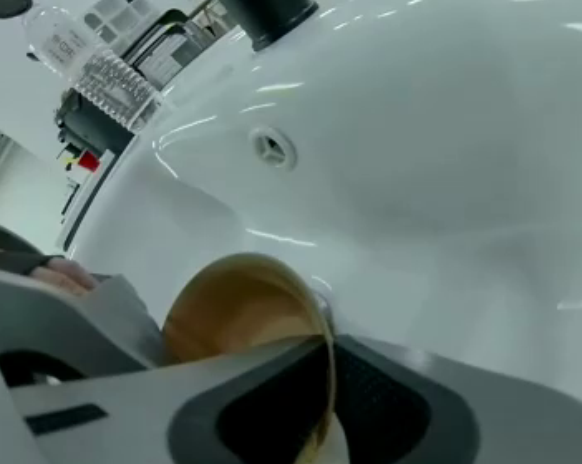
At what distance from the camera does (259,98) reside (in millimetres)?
120

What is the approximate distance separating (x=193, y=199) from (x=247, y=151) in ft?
0.395

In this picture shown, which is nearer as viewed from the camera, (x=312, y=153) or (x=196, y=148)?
(x=312, y=153)

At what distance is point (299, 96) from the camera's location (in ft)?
0.343

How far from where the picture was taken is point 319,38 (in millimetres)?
95

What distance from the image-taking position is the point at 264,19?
0.108 meters

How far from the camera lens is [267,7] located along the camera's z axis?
10.4 centimetres

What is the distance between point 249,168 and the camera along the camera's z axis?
0.161 meters

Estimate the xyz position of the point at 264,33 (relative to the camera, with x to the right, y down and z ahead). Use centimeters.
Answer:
(-1.8, -10.7, 11.4)

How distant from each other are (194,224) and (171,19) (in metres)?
0.928

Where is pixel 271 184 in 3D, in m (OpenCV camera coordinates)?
(-0.013, -0.031, 0.163)

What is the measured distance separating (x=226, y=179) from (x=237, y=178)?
0.054 ft

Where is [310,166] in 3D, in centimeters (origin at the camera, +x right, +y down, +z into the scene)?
(1.0, -3.6, 13.3)

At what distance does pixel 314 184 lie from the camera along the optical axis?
0.143 metres

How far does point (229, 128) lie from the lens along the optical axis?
0.477ft

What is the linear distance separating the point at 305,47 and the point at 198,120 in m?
0.099

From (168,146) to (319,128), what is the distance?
16.4cm

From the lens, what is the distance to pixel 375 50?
77 millimetres

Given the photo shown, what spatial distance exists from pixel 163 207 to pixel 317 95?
21.4cm
